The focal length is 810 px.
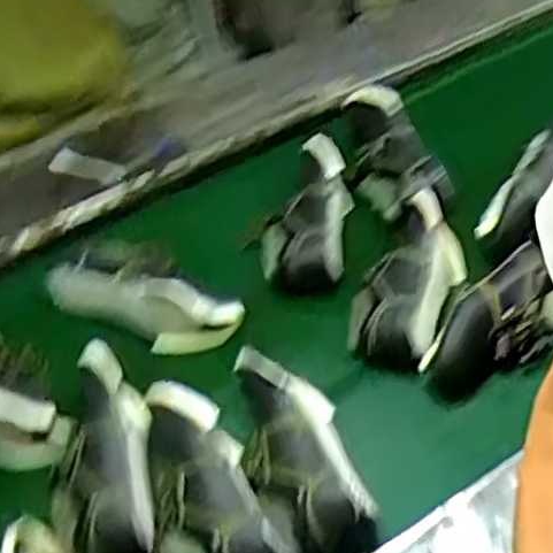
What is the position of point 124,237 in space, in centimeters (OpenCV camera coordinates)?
(-25.3, -6.5, 138.1)

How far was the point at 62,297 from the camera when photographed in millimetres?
1209

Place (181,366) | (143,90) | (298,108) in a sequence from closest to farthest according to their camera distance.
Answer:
(181,366), (298,108), (143,90)

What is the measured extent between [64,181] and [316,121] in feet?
1.449

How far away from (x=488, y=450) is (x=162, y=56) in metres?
1.504

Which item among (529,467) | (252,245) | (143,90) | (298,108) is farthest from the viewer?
(143,90)

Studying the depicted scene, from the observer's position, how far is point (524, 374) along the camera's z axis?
3.414 ft

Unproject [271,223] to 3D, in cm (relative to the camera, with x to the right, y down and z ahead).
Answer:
(-0.6, -8.1, 125.7)

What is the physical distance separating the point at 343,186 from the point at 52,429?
0.557 m

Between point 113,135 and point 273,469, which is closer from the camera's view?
point 273,469

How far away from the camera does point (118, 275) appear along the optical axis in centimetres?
116.6

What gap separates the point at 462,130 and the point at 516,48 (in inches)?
10.22

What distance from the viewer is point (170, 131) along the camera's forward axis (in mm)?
1434

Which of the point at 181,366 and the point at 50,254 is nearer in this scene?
the point at 181,366

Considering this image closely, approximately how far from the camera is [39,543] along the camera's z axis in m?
0.911

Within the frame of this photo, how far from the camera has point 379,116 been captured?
4.607ft

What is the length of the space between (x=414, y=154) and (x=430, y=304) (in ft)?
1.300

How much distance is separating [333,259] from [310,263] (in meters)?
0.041

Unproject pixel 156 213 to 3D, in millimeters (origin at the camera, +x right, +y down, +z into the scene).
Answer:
(-201, -106, 1393)

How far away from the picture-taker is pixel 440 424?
103.5 centimetres

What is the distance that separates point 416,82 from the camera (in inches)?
61.54

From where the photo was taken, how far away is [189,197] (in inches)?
55.80

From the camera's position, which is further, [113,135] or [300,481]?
[113,135]
